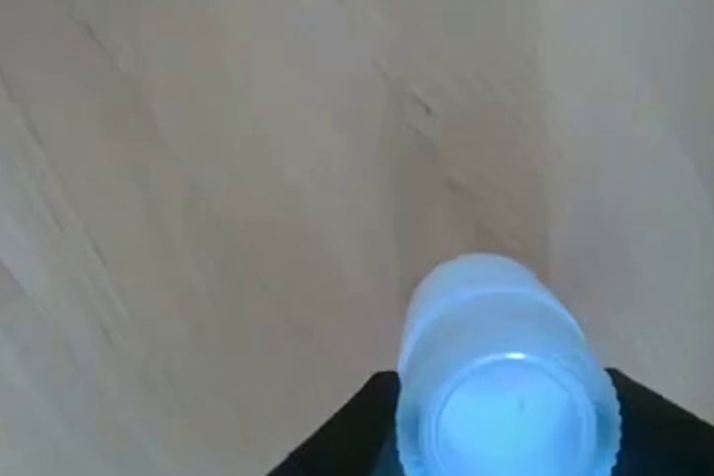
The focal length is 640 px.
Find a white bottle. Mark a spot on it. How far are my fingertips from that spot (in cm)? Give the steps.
Where the fingertips would meet: pixel (502, 403), depth ~ 10.9 cm
White bottle: pixel (509, 417), depth ~ 8.8 cm
Ahead = object depth - fingertip depth = 8.8 - 10.9 = -2.1 cm
Right of the fingertips ~ -0.1 cm
Down from the fingertips ~ -0.2 cm
Distance = sqrt(ahead**2 + right**2 + down**2) = sqrt((-2.1)**2 + (-0.1)**2 + (-0.2)**2) = 2.1 cm
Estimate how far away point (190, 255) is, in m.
0.146
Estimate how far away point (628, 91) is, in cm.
13.8
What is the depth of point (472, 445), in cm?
8.8
